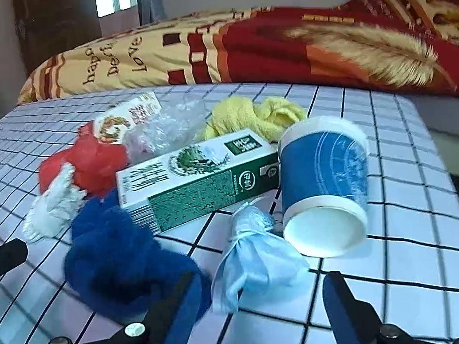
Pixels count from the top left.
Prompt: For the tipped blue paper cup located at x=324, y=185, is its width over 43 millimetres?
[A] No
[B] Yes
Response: [B] Yes

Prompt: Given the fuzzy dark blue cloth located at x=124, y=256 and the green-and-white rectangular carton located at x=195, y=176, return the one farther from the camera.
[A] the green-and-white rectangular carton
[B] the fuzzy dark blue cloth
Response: [A] the green-and-white rectangular carton

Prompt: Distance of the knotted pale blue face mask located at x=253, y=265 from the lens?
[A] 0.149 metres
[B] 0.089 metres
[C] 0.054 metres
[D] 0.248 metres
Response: [A] 0.149 metres

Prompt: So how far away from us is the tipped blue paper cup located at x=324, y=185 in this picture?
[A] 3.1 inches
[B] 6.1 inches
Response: [B] 6.1 inches

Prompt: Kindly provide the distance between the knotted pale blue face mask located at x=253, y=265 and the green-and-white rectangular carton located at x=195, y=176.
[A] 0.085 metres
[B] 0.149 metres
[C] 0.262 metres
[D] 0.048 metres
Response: [A] 0.085 metres

